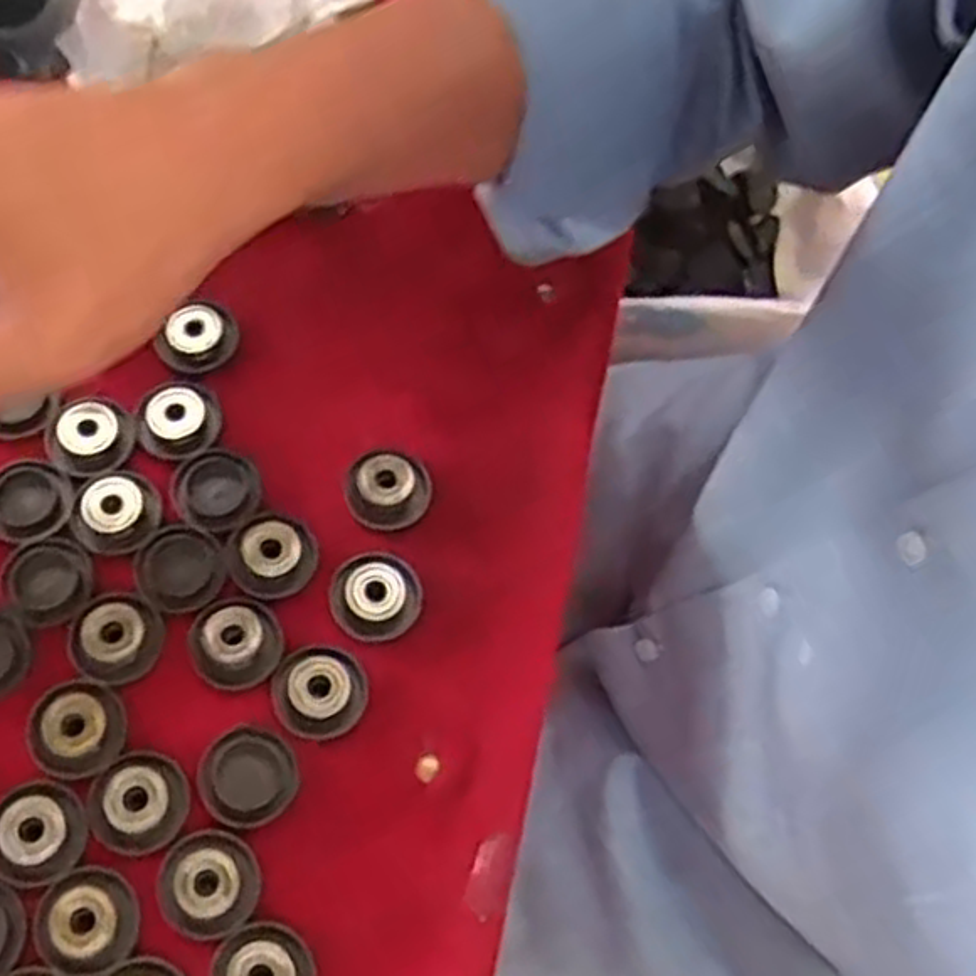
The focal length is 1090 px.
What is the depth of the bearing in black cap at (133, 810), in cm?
36.6
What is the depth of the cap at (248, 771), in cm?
37.2
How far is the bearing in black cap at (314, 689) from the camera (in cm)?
38.5
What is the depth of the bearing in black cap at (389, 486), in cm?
41.4
